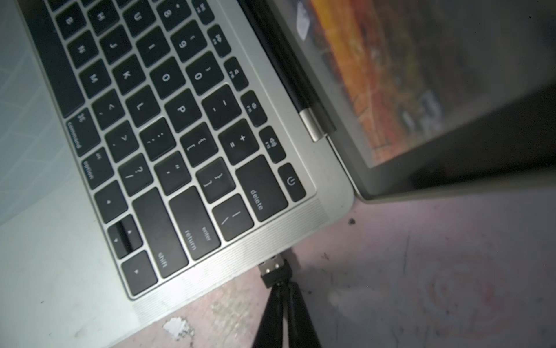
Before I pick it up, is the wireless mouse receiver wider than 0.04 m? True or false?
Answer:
false
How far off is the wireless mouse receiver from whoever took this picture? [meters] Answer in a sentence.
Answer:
The scene depth at the wireless mouse receiver is 0.096 m.
